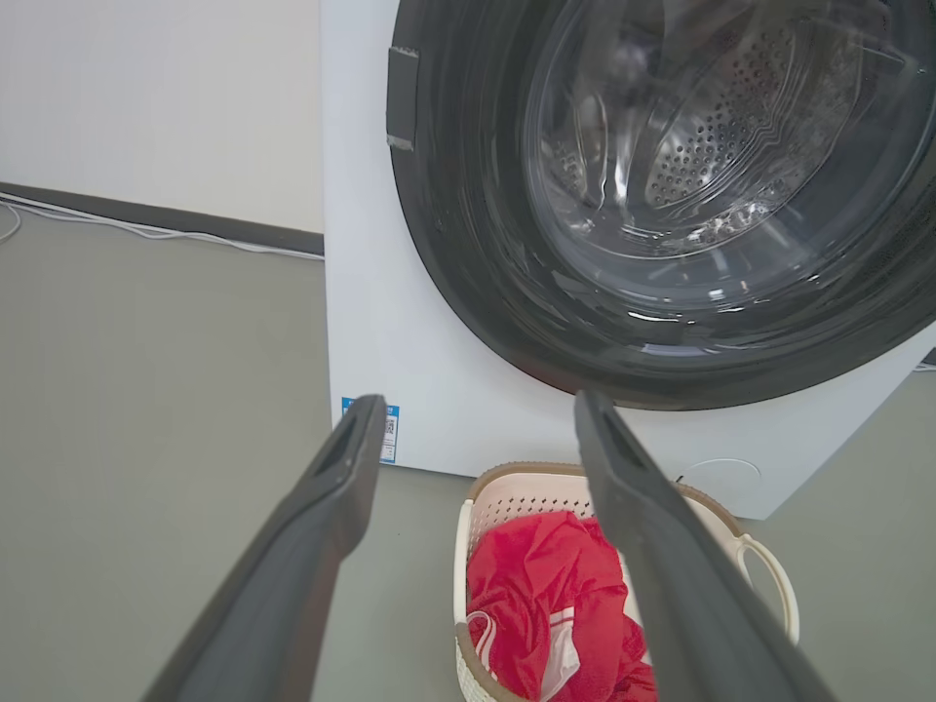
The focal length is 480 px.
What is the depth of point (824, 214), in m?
0.430
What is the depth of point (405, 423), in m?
0.599
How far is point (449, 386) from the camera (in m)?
0.556
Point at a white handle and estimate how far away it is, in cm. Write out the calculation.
Position in the image: (464, 513)
Endpoints: (458, 622), (465, 500)
Size in the image = sqrt((465 - 458)**2 + (622 - 500)**2) = 122 px
True size ~ 11.5 cm
Depth = focal length * true size / size in the image = 480 * 11.5 / 122 = 45.2 cm
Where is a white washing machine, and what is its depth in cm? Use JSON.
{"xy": [681, 198], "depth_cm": 44.7}
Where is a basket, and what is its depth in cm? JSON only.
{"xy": [521, 488], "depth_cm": 52.6}
